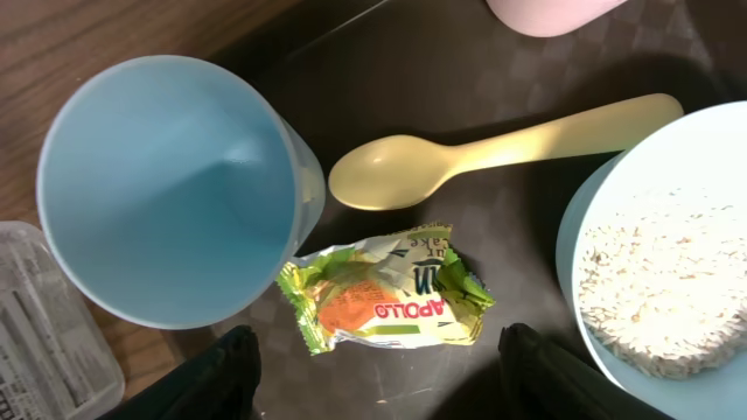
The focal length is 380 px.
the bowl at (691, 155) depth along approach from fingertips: 0.074 m
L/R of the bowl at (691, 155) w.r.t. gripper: right
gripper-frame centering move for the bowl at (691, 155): 0.126 m right and 0.026 m up
